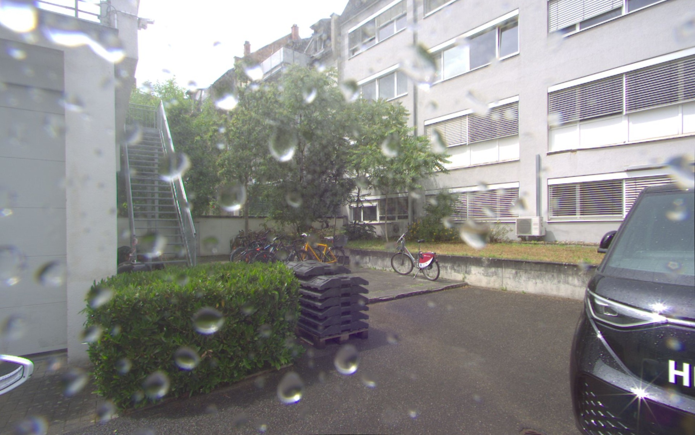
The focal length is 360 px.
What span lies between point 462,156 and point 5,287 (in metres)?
14.4

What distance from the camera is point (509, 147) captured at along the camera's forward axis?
44.3 feet

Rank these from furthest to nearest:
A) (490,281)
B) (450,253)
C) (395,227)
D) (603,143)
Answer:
(395,227), (603,143), (450,253), (490,281)

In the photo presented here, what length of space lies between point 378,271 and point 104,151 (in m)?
7.72

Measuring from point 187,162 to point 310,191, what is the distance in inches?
228

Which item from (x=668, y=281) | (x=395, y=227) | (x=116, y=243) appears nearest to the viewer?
(x=668, y=281)

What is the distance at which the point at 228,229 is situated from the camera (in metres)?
16.5

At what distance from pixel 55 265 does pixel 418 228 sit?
1128cm

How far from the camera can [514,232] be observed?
13199 millimetres

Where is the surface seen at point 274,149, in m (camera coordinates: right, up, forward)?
(-2.54, 2.47, 12.24)

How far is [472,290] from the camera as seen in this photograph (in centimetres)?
814

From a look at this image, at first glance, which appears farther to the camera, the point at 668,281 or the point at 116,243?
the point at 116,243

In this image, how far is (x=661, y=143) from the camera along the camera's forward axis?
33.0ft

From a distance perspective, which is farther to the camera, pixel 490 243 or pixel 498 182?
pixel 498 182

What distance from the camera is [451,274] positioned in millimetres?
8993

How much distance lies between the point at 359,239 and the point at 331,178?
3.05 metres

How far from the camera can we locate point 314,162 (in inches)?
529

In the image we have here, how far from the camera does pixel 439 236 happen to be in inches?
536

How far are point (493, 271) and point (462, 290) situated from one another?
848 mm

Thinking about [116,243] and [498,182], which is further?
[498,182]

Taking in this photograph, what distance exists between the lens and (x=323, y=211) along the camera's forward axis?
14.1 m

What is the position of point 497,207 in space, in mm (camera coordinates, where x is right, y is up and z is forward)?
(6820, 715, 16181)

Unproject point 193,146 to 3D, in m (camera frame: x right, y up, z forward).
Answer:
(-6.76, 3.24, 15.53)
